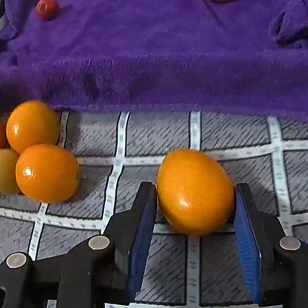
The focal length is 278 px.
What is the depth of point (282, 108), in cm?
14.1
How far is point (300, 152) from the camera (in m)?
0.129
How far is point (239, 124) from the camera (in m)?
0.145
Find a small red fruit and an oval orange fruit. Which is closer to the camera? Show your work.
Small red fruit: pixel (47, 9), depth ≈ 23.5 cm
Oval orange fruit: pixel (196, 192), depth ≈ 10.1 cm
Compare the depths: 10.1 < 23.5
Answer: oval orange fruit
